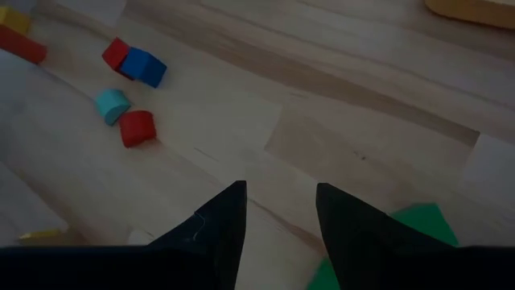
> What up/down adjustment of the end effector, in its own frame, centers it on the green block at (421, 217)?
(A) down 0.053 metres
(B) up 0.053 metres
A
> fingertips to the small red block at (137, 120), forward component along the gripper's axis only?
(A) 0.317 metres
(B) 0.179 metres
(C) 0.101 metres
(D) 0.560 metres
B
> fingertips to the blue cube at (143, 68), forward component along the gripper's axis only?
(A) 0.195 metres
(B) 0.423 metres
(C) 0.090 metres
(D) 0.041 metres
A
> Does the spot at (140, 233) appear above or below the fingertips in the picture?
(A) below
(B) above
A
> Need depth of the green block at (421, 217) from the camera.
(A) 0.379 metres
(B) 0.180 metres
B
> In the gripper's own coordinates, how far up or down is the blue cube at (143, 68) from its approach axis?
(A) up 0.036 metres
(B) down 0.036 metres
A
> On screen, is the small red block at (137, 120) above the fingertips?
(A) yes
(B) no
A
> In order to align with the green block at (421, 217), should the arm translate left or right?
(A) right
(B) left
A
